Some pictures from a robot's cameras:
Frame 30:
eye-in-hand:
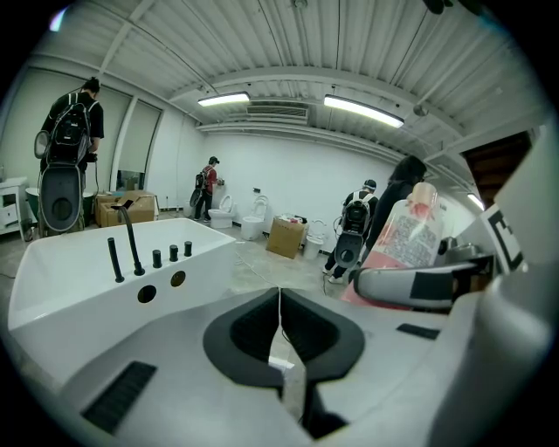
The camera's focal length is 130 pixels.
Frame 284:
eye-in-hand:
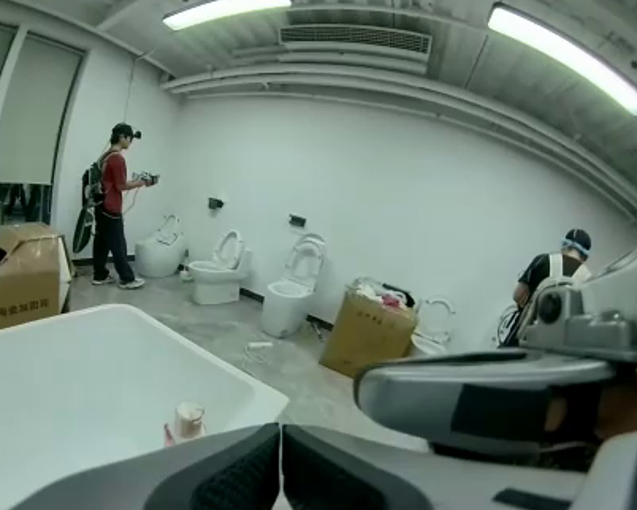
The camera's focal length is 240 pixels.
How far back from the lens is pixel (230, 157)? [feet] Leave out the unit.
9.8
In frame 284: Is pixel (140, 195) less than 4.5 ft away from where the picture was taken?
no
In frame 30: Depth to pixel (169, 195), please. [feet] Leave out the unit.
10.3
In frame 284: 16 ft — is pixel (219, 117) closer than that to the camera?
yes
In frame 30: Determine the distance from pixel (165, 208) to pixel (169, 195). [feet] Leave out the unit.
1.2
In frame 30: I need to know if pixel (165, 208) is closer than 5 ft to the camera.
no
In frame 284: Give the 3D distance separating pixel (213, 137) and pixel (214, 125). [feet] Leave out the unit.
0.5
